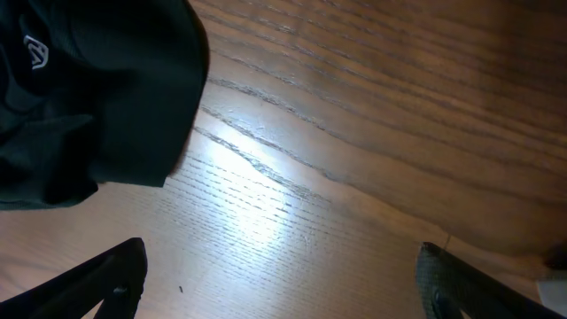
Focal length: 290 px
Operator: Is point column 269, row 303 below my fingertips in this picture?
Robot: Yes.
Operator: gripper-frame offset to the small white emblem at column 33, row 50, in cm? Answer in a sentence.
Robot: Go 12.5 centimetres to the left, 6.1 centimetres up and 8.0 centimetres forward.
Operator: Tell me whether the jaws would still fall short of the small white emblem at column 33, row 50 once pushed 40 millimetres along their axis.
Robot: yes
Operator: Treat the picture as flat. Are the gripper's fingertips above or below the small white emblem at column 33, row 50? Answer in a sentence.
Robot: The gripper's fingertips appear below the small white emblem at column 33, row 50 in the picture.
